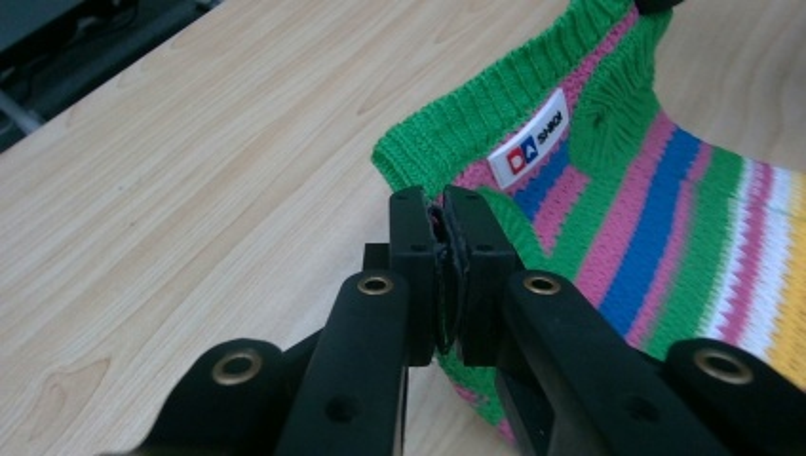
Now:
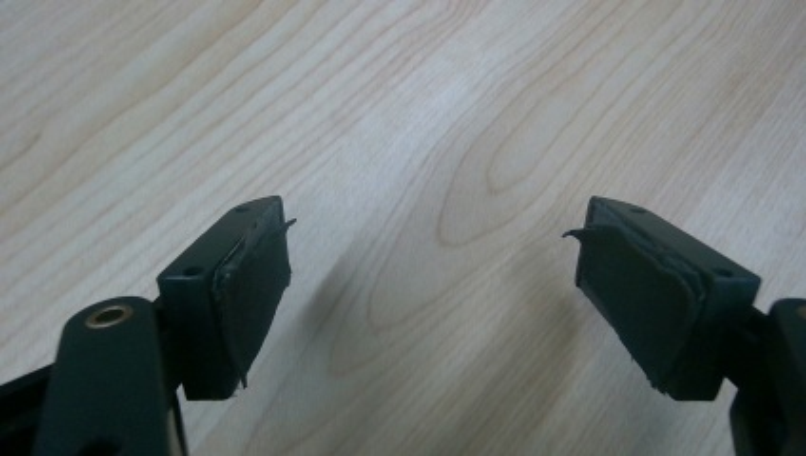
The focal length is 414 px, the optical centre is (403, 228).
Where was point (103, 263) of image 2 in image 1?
out of view
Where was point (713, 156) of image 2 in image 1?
out of view
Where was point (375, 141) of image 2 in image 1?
out of view
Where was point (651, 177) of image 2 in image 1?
out of view
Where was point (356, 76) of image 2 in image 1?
out of view
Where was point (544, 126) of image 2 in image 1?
out of view
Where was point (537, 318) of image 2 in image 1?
out of view
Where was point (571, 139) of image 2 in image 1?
out of view
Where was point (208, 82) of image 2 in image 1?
out of view
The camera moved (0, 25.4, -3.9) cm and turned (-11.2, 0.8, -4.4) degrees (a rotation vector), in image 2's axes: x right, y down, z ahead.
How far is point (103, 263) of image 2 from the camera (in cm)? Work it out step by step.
In image 1: out of view, so can't triangulate
Estimated depth: about 12.6 cm
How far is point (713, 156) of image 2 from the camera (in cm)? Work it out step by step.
In image 1: out of view, so can't triangulate
Estimated depth: about 12.4 cm
